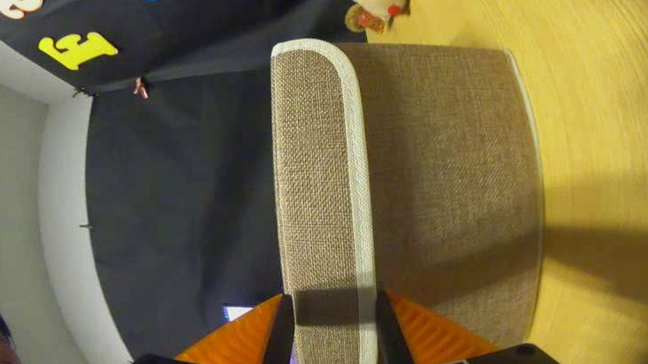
Given pixel (529, 252) and pixel (242, 177), the farther one from the lens is pixel (242, 177).
Comparing pixel (567, 96) with pixel (106, 208), the nearer to the camera is pixel (567, 96).
The storage box at (459, 185) appears at a camera distance of 16.4 centimeters.
The camera sees pixel (399, 190) at a depth of 15.9 centimeters.
